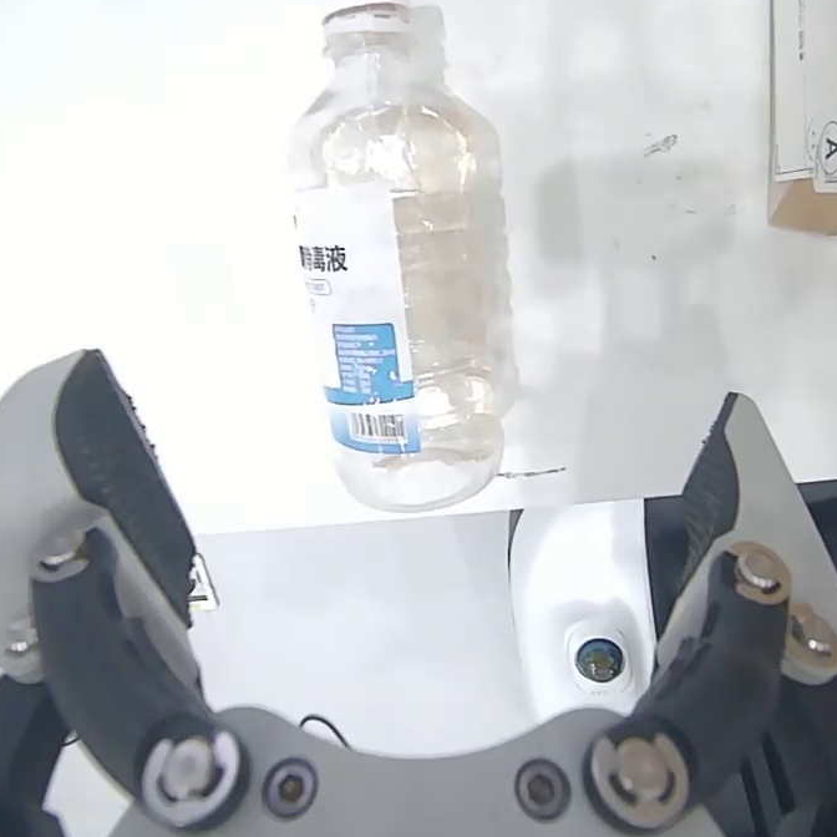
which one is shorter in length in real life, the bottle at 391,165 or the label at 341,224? the label
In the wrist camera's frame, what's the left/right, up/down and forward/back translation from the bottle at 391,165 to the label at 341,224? left: 16 mm, then down: 19 mm, then back: 0 mm
